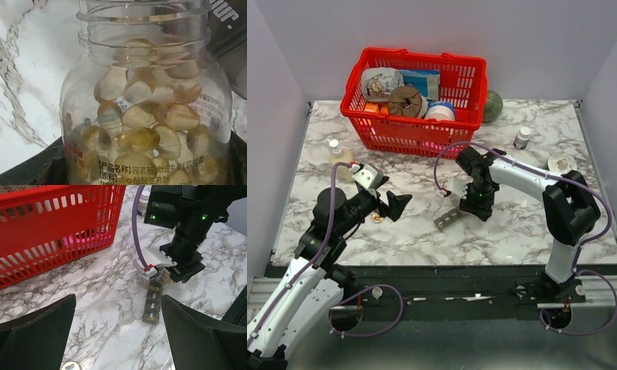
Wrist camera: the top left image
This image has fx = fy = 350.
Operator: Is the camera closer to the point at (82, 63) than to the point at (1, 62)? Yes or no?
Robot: Yes.
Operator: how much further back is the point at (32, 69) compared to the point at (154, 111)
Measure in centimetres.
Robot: 9.2 centimeters.
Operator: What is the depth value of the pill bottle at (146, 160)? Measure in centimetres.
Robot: 8.9 centimeters.
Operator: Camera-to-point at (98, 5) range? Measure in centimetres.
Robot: 9.0 centimeters.
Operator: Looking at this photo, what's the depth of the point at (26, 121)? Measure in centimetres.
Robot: 21.3 centimeters.
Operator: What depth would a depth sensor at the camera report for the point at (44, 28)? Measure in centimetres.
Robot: 16.0 centimeters.
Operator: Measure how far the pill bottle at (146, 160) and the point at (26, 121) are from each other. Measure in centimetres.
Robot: 13.8 centimeters.
